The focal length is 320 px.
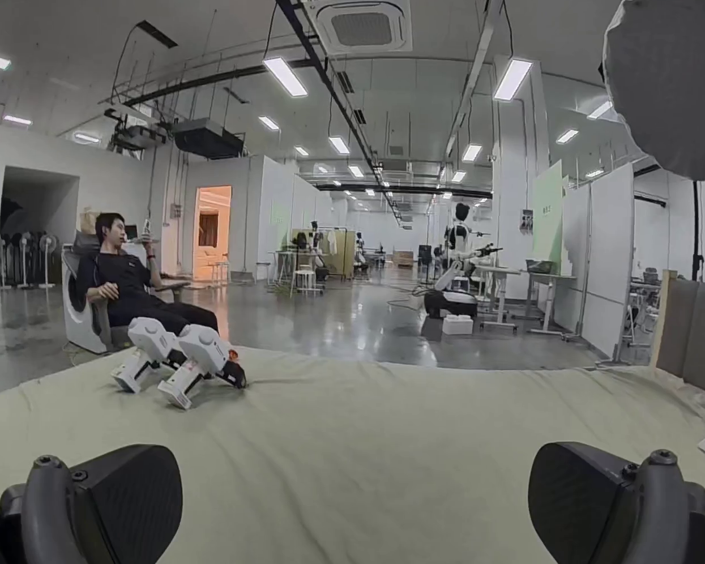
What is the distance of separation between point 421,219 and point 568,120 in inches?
161.98

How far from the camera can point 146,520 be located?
0.199ft

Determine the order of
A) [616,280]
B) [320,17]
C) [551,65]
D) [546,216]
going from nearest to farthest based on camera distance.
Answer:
[616,280], [320,17], [546,216], [551,65]

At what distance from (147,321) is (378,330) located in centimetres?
295.7

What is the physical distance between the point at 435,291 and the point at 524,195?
295.4 centimetres

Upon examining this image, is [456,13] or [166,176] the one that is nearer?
[456,13]

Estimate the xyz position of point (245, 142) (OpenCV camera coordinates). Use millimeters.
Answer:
(-2540, -3322, 6916)

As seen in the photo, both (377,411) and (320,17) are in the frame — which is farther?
(320,17)

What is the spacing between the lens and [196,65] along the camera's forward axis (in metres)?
4.766

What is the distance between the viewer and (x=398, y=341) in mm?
3159

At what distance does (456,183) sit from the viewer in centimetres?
713.0

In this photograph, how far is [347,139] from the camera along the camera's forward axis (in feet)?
24.029

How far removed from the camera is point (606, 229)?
7.990 ft

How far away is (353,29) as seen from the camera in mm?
2728

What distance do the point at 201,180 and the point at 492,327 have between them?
22.267ft

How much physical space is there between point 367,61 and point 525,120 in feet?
10.956

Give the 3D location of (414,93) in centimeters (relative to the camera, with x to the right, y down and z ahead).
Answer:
(134.9, -414.8, 618.7)

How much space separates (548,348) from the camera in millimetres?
2819

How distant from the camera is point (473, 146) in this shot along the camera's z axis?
622.3 cm

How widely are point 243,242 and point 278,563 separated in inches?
275.28

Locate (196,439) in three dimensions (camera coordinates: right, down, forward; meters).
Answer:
(-0.296, 0.296, 0.512)

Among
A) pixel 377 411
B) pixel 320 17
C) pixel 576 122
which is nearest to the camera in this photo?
pixel 377 411

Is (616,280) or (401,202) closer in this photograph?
(616,280)
